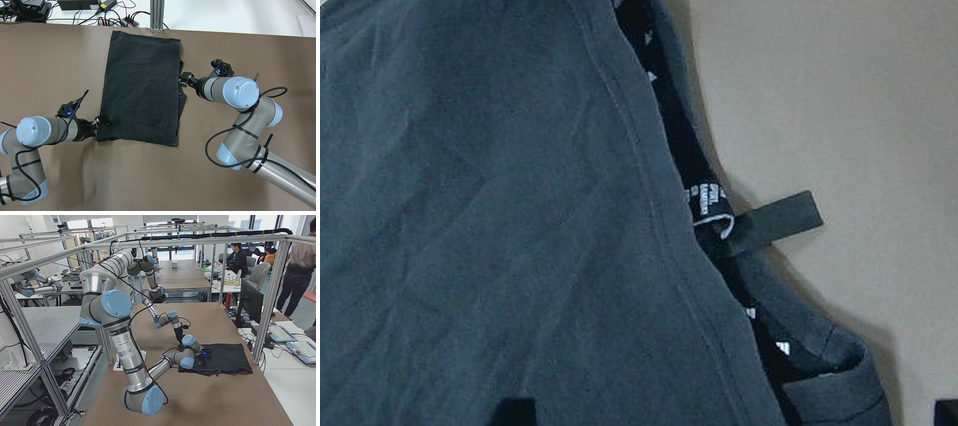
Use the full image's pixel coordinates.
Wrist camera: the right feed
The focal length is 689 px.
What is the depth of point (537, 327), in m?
0.329
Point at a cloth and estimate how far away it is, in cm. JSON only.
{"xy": [426, 183], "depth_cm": 38.7}
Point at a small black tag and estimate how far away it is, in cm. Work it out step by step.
Location: (775, 219)
Opposite edges: (703, 248), (815, 207)
Span in pixels = √((815 − 703)² + (248 − 207)²) = 119 px
True span ≈ 5.0 cm
Distance = focal length × true span / span in pixels = 689 × 5.0 / 119 = 28.9 cm
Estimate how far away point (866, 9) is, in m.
0.287
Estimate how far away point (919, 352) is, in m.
0.249
